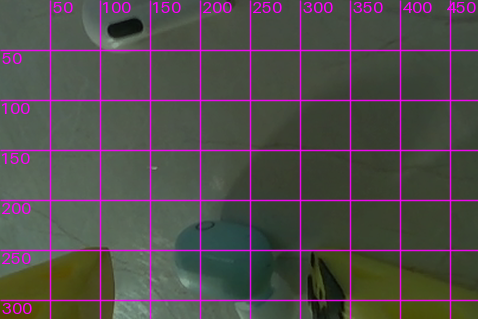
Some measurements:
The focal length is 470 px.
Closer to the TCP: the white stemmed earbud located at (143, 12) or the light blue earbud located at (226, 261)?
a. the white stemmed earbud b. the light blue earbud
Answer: b
